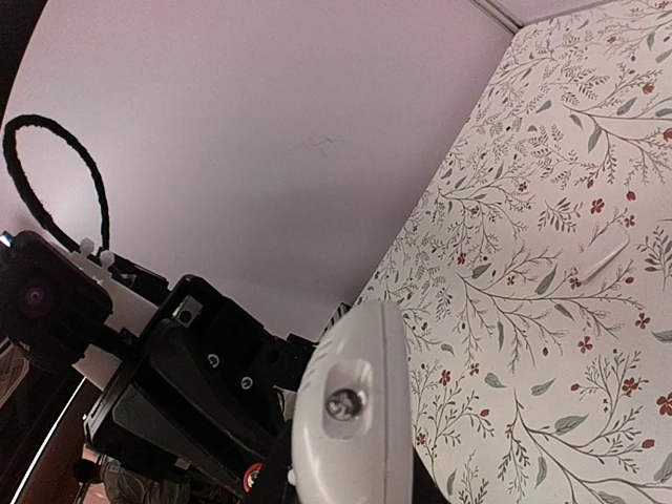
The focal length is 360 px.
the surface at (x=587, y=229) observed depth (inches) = 11
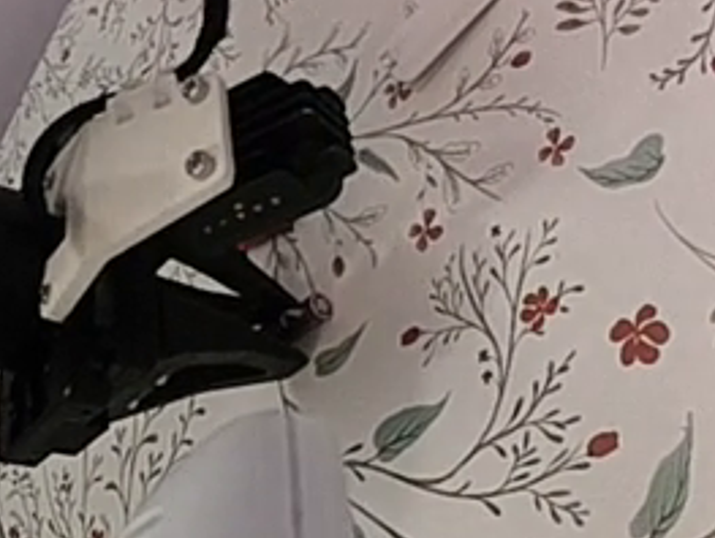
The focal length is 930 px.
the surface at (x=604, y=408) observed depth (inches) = 9
